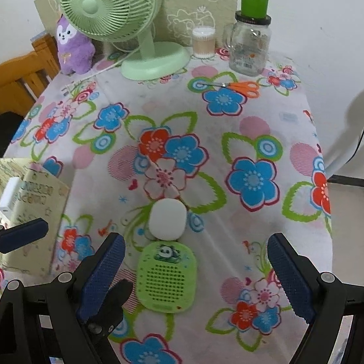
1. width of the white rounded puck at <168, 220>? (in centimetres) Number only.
4.8
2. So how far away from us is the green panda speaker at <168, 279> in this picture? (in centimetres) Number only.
22.4
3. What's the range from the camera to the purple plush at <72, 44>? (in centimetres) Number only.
37.6
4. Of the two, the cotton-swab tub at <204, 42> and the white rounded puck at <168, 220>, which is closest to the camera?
white rounded puck
